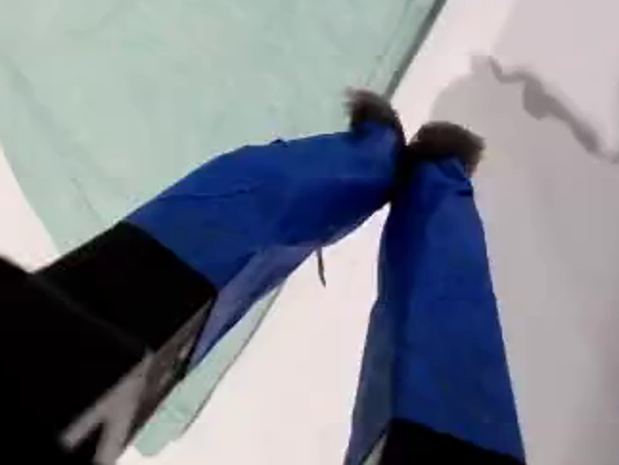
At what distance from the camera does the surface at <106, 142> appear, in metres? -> 0.31
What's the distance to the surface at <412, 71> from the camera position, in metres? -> 0.22
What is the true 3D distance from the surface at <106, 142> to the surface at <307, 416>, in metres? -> 0.11
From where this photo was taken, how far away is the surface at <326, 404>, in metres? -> 0.26
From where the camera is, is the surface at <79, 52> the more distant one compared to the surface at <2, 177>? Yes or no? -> No
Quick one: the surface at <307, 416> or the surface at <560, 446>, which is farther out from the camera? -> surface at <307, 416>
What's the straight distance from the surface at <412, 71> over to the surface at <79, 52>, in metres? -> 0.13
